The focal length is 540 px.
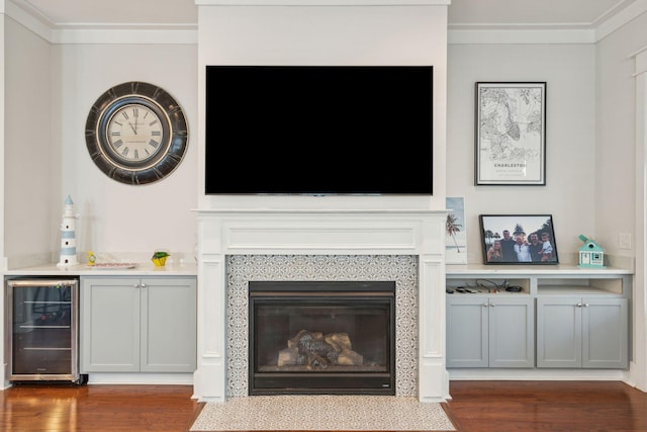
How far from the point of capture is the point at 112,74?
14.5ft

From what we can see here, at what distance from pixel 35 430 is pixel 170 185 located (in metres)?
2.00

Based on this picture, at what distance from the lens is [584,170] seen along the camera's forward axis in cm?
443

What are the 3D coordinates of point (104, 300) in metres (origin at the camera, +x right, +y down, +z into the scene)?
(-1.59, 0.62, 3.93)

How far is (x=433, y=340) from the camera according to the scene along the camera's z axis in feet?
11.9

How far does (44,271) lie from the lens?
12.7 feet

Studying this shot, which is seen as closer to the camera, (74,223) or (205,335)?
(205,335)

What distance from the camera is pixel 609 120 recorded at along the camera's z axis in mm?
4227

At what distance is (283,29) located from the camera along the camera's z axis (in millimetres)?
3652

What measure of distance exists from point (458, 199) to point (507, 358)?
4.23 feet

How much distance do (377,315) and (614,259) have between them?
6.35 feet

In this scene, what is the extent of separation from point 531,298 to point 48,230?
3.82m

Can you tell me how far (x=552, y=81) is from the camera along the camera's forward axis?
14.5 feet

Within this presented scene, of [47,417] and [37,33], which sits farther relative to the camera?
[37,33]

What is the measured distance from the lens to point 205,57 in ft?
12.0

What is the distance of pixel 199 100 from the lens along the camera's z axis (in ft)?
12.0

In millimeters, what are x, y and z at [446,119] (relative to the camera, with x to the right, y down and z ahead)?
(913, -714, 4023)

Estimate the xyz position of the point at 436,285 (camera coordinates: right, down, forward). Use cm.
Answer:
(76, 47, 363)

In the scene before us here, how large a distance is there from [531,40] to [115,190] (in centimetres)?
360

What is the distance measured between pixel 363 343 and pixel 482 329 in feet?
3.08

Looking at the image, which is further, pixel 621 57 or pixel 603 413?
pixel 621 57
